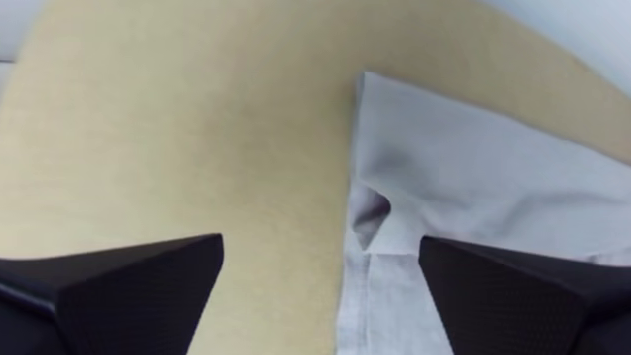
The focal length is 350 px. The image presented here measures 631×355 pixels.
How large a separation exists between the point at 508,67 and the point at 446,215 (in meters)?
0.185

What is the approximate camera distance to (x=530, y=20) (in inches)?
13.73

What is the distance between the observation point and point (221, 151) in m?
0.202

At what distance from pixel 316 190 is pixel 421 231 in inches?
3.07

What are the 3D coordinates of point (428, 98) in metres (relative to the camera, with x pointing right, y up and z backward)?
(0.088, 0.061, -0.254)

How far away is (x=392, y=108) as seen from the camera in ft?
0.793

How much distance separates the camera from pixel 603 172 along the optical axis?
0.319m

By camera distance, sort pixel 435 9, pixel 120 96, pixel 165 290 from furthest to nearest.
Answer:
pixel 435 9 > pixel 120 96 > pixel 165 290

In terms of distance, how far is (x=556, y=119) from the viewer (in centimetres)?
30.8

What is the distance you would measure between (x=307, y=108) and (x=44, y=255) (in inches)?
7.69

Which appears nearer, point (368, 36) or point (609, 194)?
point (368, 36)

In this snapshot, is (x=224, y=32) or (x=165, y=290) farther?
(x=224, y=32)

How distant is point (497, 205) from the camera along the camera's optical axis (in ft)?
0.816

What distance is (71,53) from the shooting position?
18.4 cm

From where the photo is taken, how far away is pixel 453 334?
85 mm

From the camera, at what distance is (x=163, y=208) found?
18.5cm

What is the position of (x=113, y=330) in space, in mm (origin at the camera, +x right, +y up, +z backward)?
(-38, -30, -52)

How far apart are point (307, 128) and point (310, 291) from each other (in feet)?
0.334

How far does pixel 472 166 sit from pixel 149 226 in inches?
9.06

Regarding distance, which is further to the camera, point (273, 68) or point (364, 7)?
point (364, 7)

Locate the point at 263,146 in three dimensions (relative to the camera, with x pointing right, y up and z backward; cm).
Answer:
(-3.2, 1.9, -21.0)

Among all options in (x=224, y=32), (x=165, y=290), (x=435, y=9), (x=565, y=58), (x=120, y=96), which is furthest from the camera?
(x=565, y=58)

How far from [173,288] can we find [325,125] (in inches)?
6.53
